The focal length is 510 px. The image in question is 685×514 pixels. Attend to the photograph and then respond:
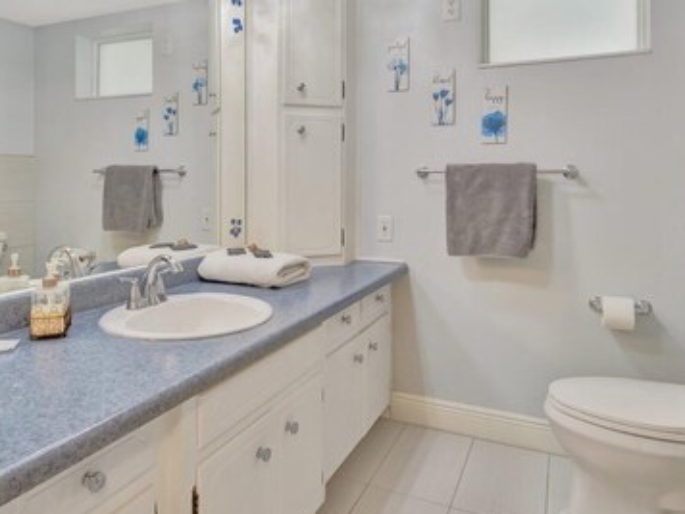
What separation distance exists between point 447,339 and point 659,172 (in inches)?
43.9

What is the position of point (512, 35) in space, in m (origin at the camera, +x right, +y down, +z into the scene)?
(0.77, -1.01, 2.20)

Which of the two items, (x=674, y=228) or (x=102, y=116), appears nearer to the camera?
(x=102, y=116)

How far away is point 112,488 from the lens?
92 cm

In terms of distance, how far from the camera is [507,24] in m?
2.20

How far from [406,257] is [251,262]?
0.83 meters

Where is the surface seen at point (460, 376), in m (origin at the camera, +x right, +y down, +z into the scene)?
(0.54, 0.52, 2.40)

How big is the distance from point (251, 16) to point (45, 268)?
138cm

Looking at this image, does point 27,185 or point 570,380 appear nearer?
point 27,185

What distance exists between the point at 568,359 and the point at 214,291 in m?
1.48

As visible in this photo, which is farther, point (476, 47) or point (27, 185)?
point (476, 47)

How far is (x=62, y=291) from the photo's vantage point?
4.20 ft

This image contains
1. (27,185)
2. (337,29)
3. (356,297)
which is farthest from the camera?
(337,29)

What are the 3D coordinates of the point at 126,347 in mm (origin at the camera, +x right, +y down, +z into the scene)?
(-501, 201, 1192)

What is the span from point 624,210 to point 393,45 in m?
1.23

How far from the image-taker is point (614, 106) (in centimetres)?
199

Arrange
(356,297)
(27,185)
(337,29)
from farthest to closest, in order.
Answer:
(337,29), (356,297), (27,185)

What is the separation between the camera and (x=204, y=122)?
1931mm

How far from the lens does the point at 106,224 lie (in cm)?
162

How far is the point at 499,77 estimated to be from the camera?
2.13m

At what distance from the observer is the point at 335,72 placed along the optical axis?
7.34 feet

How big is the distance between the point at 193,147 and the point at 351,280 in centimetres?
81

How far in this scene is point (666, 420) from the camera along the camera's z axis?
5.31 feet
